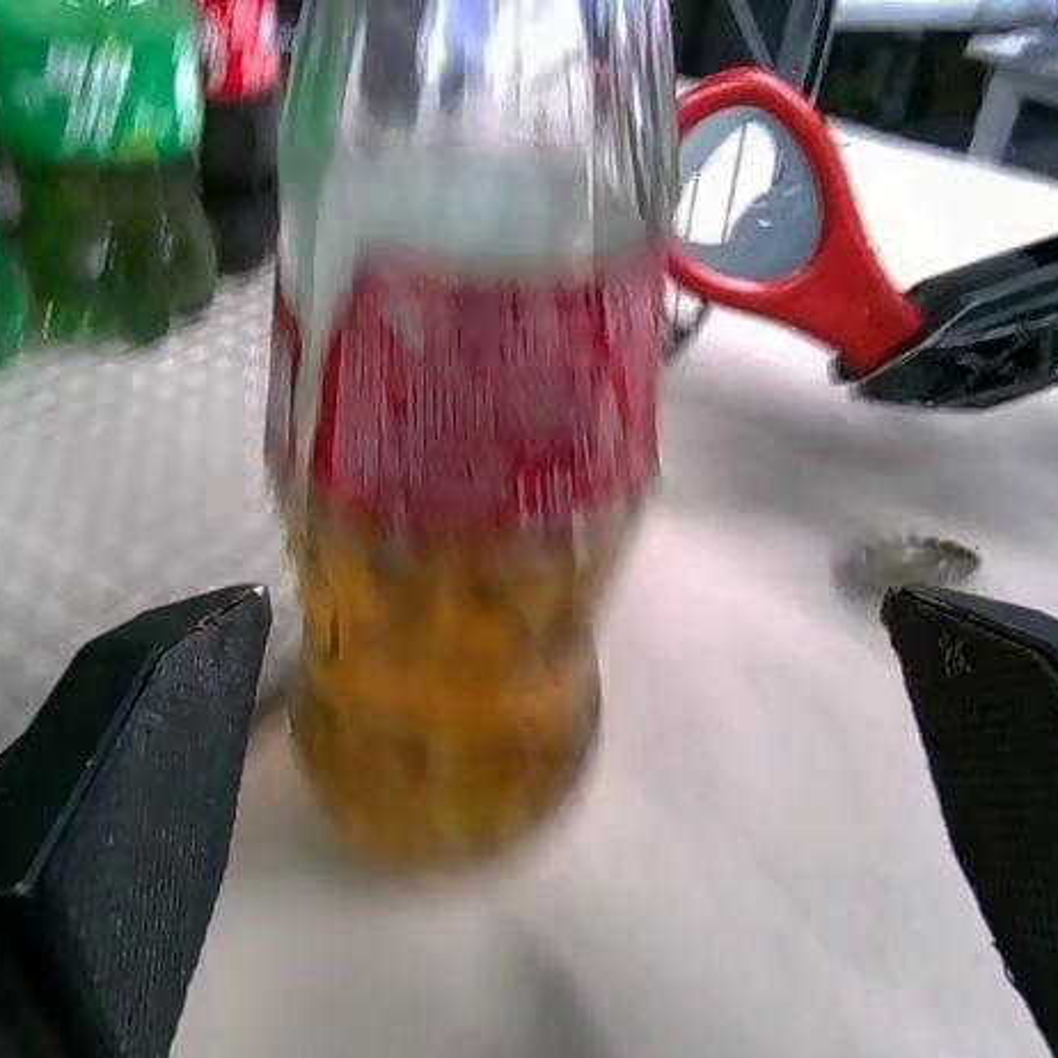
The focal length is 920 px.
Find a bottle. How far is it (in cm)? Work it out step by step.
Location: (95, 92)
Endpoints: (16, 174), (194, 159)
Apparent span = √((194 - 16)² + (174 - 159)²) = 179 px
Physical span ≈ 4.9 cm
Distance from the camera = focal length · physical span / apparent span = 920 · 4.9 / 179 = 25.2 cm
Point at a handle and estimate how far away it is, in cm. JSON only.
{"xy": [837, 298], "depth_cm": 22.3}
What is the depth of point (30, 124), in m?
0.242
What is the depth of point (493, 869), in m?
0.157
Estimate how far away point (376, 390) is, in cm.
11.1
